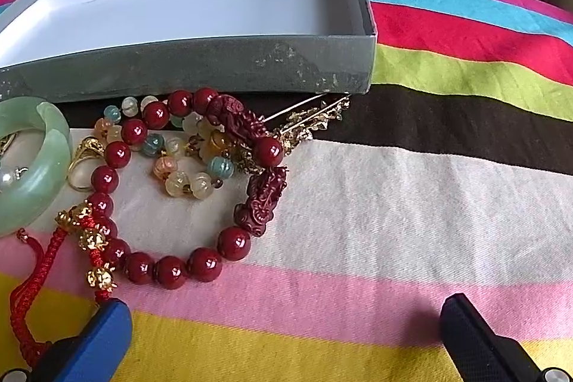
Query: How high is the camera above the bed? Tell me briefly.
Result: The camera is at 114 mm.
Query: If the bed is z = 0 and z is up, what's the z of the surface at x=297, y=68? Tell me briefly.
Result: It's 18 mm up.
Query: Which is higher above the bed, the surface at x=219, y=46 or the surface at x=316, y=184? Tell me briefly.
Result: It's the surface at x=219, y=46.
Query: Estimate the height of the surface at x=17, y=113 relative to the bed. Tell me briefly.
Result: Its height is 17 mm.
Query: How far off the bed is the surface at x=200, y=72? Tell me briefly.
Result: It's 17 mm up.
